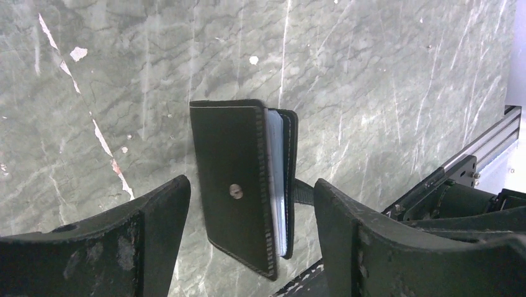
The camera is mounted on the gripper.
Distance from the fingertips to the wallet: 0.9 inches.
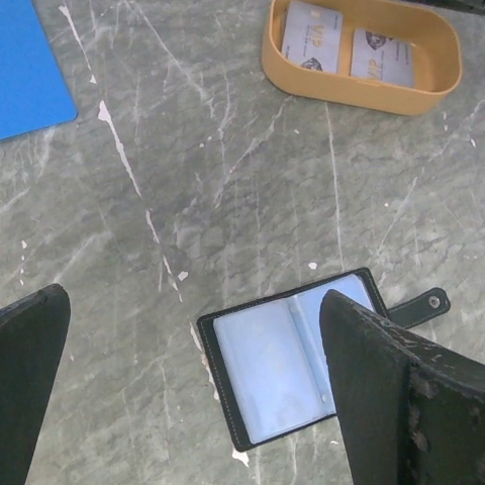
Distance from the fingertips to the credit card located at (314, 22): 14.7 inches.
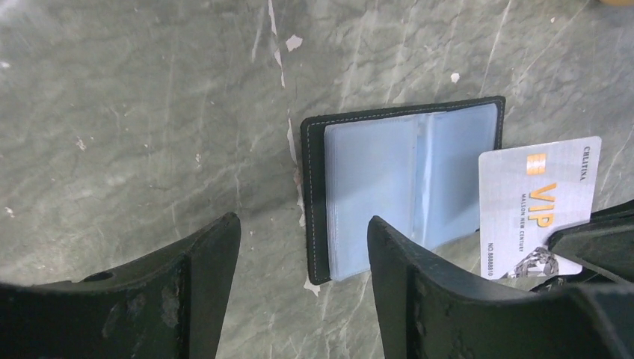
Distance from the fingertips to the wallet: 2.9 inches.
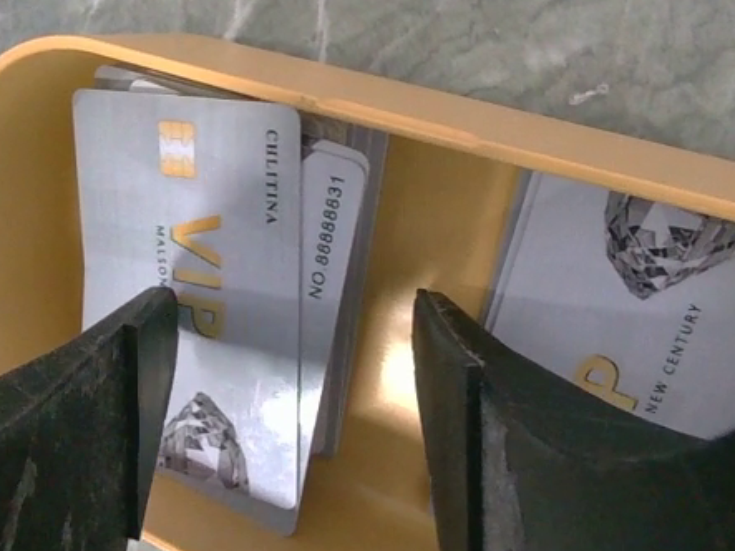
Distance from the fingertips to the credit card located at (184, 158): 1.5 inches.
